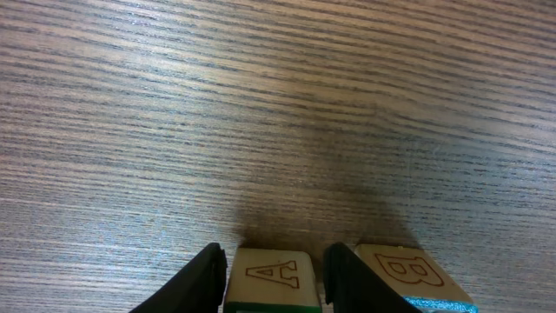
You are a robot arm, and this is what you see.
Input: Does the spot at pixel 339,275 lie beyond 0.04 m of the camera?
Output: Yes.
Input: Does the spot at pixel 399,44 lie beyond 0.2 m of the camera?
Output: No.
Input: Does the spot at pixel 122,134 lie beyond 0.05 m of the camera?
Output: Yes.
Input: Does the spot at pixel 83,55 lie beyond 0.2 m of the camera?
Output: No.
